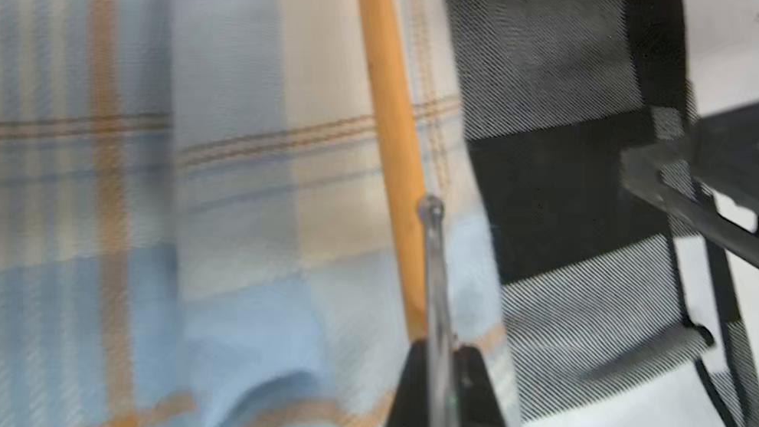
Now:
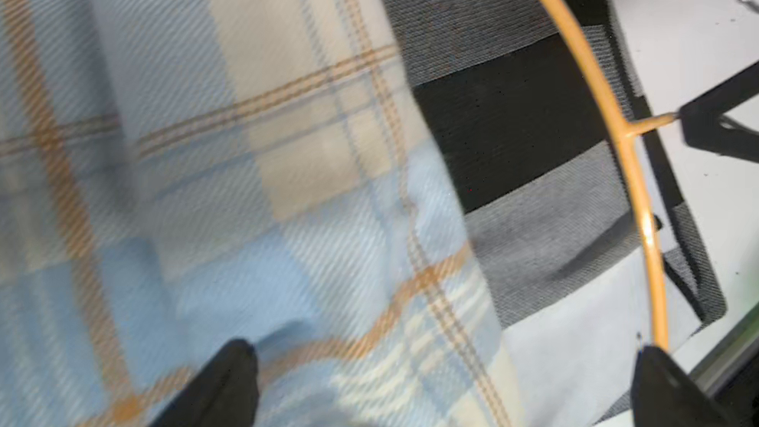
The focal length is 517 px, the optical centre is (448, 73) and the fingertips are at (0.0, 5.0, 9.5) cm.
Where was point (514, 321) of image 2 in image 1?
[537, 416]
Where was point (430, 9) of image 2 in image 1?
[501, 61]
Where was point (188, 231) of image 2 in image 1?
[214, 255]
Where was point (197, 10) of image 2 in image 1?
[268, 27]
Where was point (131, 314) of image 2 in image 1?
[145, 325]
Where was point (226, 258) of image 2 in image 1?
[245, 292]
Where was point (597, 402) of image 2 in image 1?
out of view
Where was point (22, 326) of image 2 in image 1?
[41, 315]
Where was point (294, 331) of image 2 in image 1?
[299, 382]
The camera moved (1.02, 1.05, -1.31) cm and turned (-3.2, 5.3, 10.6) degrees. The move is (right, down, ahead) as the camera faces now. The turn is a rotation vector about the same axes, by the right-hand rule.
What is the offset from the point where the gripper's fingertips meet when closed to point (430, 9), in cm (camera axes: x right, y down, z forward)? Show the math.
In image 1: (501, 61)
Lens distortion: small, but non-square pixels can throw off triangulation
Estimated depth ≈ 30.6 cm
Right of the camera ≈ -1.1 cm
Down from the camera ≈ -3.5 cm
From the fingertips = (right, down, depth) − fingertips = (-1.1, -3.5, 30.6) − (0.0, 5.0, 9.5) = (-1.1, -8.5, 21.1) cm
Is that point where the fingertips would close? no
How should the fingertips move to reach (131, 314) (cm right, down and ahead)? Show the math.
In image 1: (145, 325)
Lens distortion: small
With the camera's turn undone = (145, 325) rotated by (3.2, -5.3, -10.6) degrees = (139, 360)
Disparity in y = 360 − 314 = 46 px
Pixels from centre = 360 − 73 = 287 px
Depth = (focal length × move down − pixels from centre × move ahead) / disparity = (517 × 1.05 − 287 × (-1.31)) / 46 = (542.85 − (-375.97)) / 46 = 918.82 / 46 = 20.0 cm
Right of the camera ≈ -12.3 cm
Down from the camera ≈ 8.8 cm
From the fingertips = (right, down, depth) − fingertips = (-12.3, 8.8, 20.0) − (0.0, 5.0, 9.5) = (-12.3, 3.8, 10.5) cm
Is that point where the fingertips would close? no
